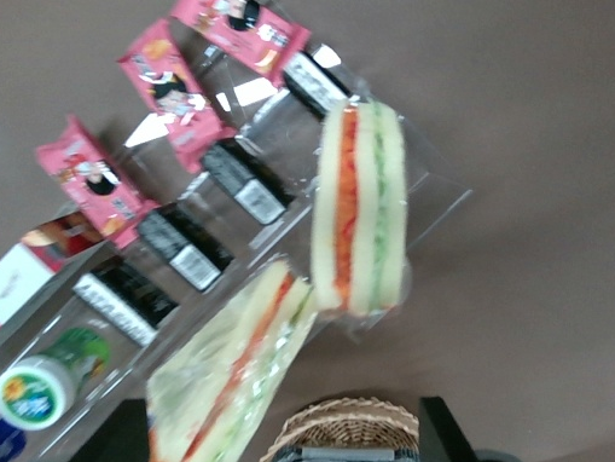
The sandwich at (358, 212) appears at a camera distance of 10.6 in.
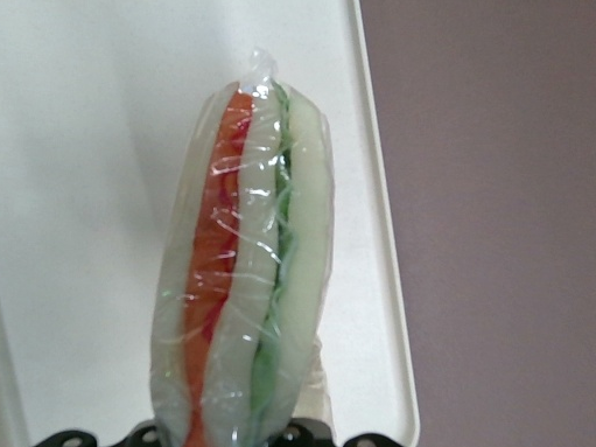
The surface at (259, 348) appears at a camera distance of 4.4 in.
